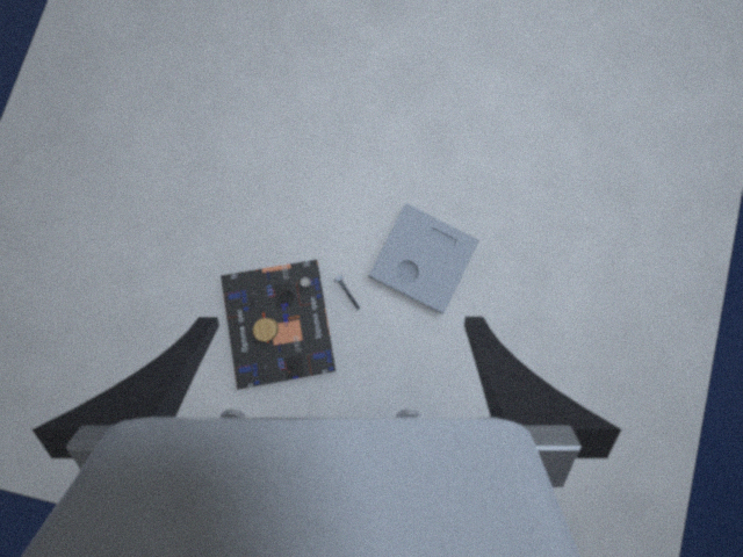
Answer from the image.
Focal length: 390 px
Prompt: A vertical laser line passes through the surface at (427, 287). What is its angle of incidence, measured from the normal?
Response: Approx. 0°

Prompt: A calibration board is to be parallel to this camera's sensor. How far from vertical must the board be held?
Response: Approx. 84°

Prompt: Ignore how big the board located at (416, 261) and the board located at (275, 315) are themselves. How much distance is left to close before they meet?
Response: Approx. 5.1 cm

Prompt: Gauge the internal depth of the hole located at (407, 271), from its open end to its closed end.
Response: Approx. 0.9 cm

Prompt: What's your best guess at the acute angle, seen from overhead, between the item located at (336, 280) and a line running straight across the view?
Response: Approx. 56°

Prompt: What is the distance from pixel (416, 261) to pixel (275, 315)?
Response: Approx. 15.7 cm

